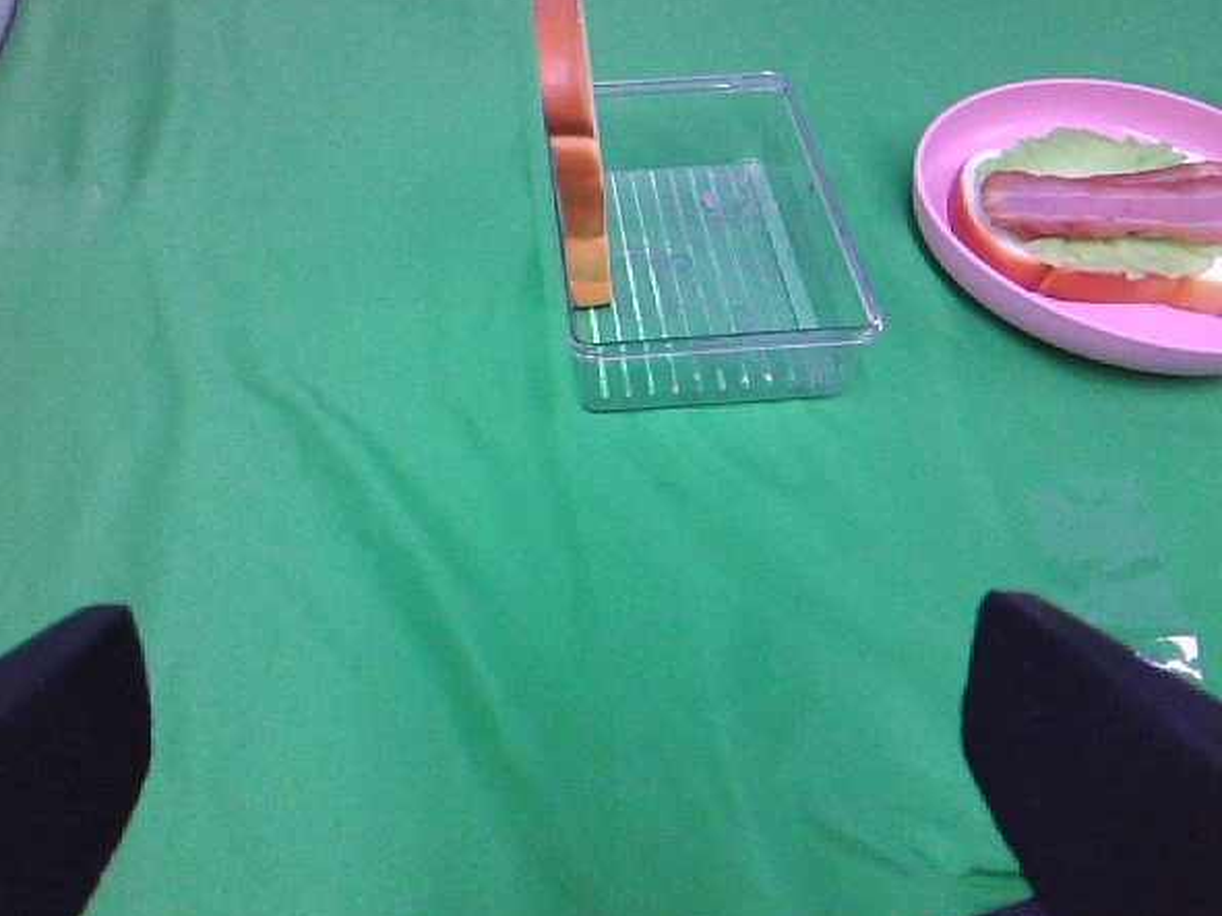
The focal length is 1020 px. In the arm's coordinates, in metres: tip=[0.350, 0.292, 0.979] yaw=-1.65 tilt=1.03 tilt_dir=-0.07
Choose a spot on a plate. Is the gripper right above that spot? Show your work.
Plate: pixel (1142, 338)
Spot straight below the gripper: below the picture
Offset right in the picture: about 0.253 m
Offset up in the picture: about 0.246 m
Picture right, in the arm's axes = (cos(yaw), sin(yaw)) = (cos(-1.65), sin(-1.65)) = (-0.079, -0.997)
Picture up, in the arm's axes = (-sin(yaw), cos(yaw)) = (0.997, -0.079)
Move = offset right * picture right + offset up * picture up = 0.253 * (-0.079, -0.997) + 0.246 * (0.997, -0.079) = (0.225, -0.272) m
Target = tip + move = (0.350, 0.292) + (0.225, -0.272) = (0.575, 0.020) m
Distance to move = sqrt(0.225^2 + (-0.272)^2) = 0.353 m
Lined up (within 0.02 m)? 0.353 >= 0.02, so no
